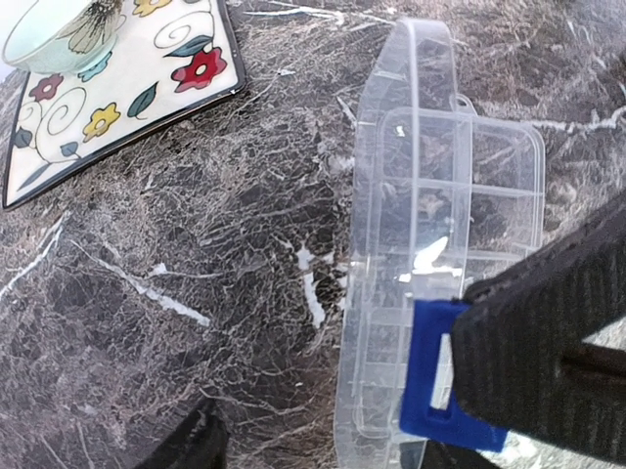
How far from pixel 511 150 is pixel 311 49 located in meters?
0.142

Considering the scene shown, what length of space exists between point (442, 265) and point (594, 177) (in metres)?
0.124

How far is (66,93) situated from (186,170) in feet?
0.529

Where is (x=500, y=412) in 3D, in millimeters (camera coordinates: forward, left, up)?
(34, -25, -23)

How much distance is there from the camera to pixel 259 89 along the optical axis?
0.642 feet

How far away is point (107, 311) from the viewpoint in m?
0.167

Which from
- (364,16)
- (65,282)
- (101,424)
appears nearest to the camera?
(101,424)

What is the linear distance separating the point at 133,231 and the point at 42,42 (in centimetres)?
15.2

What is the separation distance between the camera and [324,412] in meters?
0.139

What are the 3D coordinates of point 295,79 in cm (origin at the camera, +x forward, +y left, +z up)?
(19.4, 0.6, 9.7)

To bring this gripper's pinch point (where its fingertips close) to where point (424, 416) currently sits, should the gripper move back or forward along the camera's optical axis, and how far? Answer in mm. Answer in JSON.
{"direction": "back", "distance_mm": 44}

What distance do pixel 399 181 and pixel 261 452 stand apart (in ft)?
0.495

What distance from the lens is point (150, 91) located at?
197 mm

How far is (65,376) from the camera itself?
0.519ft

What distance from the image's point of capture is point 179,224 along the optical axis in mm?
176

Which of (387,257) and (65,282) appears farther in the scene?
(65,282)

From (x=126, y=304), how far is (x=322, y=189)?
12.5cm

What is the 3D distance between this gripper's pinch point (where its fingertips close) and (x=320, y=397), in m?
0.053

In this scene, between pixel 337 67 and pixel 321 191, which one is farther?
pixel 337 67

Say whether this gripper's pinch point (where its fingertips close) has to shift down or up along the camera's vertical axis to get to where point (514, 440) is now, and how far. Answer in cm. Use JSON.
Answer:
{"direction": "down", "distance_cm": 4.6}

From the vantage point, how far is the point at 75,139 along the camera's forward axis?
0.645 feet

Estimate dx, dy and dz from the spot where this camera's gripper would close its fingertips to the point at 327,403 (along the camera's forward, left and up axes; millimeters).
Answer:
(47, -8, -22)

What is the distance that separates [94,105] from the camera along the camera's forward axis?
0.673 ft

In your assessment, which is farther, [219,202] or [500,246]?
[219,202]

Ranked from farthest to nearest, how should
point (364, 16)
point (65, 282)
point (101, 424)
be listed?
point (364, 16)
point (65, 282)
point (101, 424)

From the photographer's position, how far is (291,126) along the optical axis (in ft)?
0.604

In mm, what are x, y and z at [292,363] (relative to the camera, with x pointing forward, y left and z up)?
(147, 6, -59)
